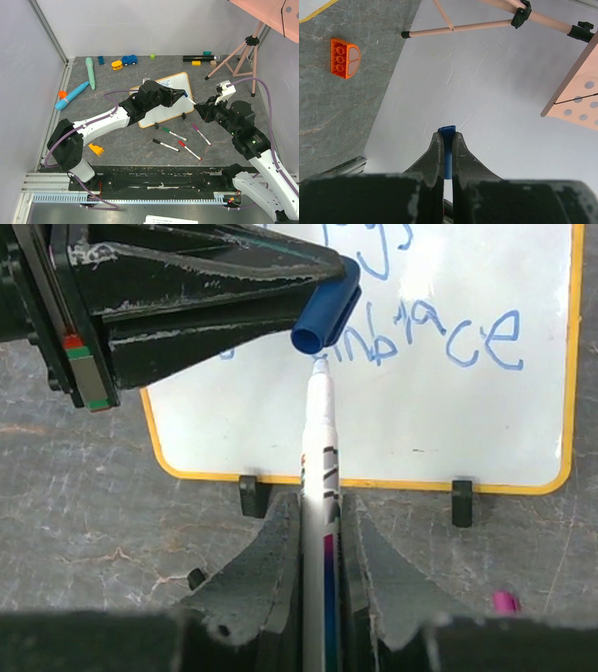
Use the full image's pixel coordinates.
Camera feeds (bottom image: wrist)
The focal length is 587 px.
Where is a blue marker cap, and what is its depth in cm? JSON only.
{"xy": [325, 316], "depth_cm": 18.2}
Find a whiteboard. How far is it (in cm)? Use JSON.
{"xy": [490, 260], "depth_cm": 32.2}
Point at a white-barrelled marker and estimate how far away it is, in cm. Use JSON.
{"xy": [318, 443], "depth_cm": 15.7}
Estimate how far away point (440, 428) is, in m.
0.37
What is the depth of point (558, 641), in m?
0.03
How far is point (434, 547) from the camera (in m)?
0.40
